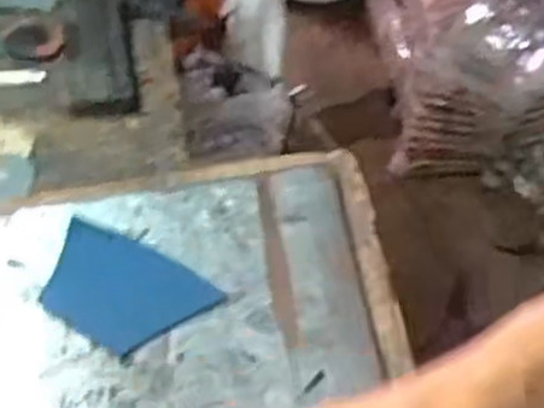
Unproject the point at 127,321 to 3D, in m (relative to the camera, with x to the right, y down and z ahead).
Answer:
(-0.089, 0.072, 0.545)

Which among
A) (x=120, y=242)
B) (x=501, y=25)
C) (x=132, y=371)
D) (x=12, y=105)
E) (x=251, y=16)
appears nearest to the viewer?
(x=132, y=371)

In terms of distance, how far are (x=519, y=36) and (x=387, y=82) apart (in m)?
0.418

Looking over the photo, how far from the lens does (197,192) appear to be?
606 mm

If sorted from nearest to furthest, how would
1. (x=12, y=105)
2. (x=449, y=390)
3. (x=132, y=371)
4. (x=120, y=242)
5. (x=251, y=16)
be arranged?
1. (x=449, y=390)
2. (x=132, y=371)
3. (x=120, y=242)
4. (x=12, y=105)
5. (x=251, y=16)

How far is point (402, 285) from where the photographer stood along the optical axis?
1.669 meters

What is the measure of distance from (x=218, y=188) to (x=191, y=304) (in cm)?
9.4

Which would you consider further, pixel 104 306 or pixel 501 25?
pixel 501 25

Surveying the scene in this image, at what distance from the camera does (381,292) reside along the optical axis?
0.559 meters

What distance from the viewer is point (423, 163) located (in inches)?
73.55

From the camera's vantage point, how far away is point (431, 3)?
202.7cm

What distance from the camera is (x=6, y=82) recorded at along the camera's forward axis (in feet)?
2.467

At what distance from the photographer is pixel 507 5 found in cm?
176.0

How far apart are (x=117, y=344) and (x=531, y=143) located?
1.449m

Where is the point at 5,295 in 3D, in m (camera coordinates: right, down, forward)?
(-0.170, 0.058, 0.563)

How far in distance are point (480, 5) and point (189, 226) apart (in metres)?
1.304

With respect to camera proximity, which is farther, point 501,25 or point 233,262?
point 501,25

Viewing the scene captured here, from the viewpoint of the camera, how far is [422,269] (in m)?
1.716

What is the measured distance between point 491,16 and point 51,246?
4.470 feet

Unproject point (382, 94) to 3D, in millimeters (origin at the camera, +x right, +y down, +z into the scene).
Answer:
(252, -246, 2118)

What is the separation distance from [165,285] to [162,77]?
25.4 cm

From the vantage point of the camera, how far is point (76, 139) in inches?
27.69

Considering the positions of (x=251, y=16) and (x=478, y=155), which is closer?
(x=251, y=16)
